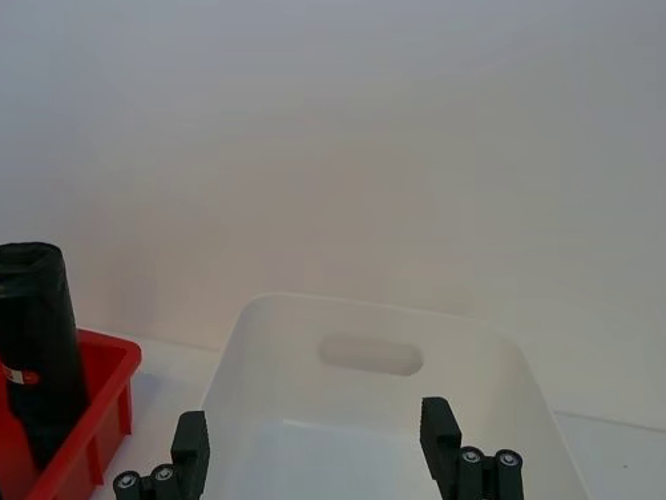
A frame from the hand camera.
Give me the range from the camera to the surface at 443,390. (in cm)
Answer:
39.4
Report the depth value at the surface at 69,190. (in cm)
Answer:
43.0
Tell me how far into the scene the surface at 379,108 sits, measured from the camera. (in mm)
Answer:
375
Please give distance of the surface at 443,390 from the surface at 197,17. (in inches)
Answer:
12.6
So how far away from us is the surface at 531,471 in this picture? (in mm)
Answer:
305
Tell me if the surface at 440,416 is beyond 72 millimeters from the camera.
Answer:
yes
